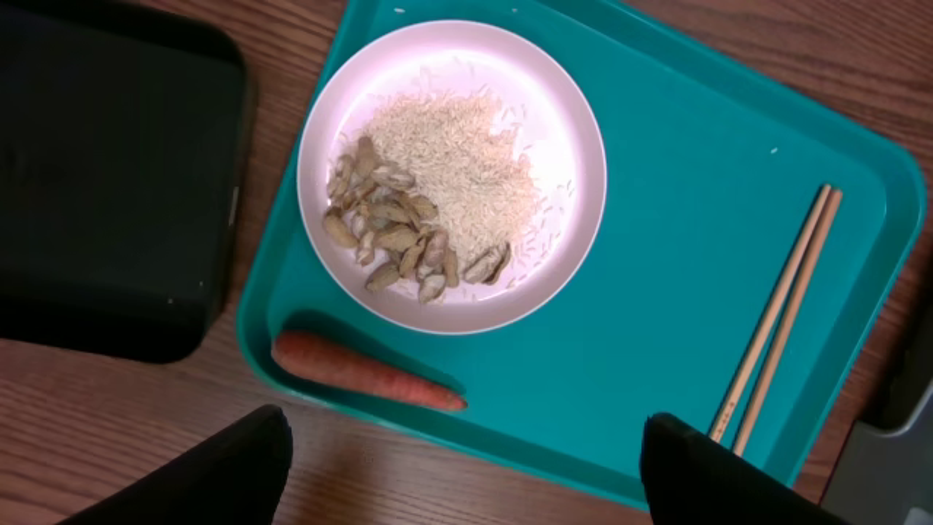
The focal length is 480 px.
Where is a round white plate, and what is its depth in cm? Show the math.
Location: (461, 57)
Edge pixels: (298, 177), (605, 177)
Apparent size = 605 − 298 = 307 px
True size ≈ 18.6 cm
Distance = focal length × true size / apparent size = 480 × 18.6 / 307 = 29.1 cm
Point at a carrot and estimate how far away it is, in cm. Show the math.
Location: (312, 358)
Edge pixels: (274, 347), (462, 398)
Apparent size = √((462 − 274)² + (398 − 347)²) = 195 px
True size ≈ 12.3 cm
Distance = focal length × true size / apparent size = 480 × 12.3 / 195 = 30.3 cm
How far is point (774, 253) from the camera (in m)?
0.337
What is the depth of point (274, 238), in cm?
28.7
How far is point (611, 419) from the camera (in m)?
0.342
